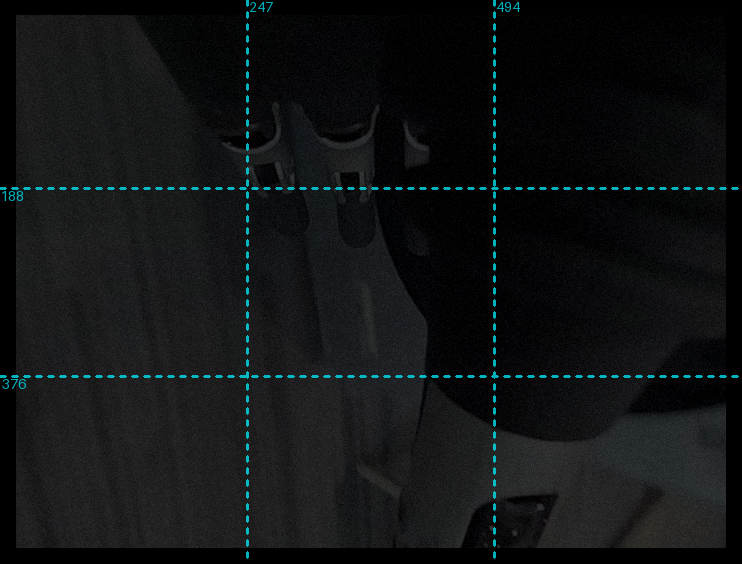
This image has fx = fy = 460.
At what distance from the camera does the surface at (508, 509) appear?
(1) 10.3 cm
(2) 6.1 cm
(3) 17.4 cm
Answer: 1
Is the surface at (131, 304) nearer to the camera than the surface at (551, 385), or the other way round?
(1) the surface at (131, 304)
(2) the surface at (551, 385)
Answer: 2
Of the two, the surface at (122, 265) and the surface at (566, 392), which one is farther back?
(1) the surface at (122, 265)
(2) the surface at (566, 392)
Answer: 1
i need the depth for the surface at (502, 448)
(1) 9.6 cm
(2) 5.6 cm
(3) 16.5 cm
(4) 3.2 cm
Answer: 1
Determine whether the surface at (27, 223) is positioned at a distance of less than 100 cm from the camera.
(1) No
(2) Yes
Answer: 2
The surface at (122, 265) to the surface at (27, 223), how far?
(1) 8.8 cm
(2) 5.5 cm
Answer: 1
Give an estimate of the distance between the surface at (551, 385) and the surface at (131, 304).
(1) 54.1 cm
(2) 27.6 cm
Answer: 1
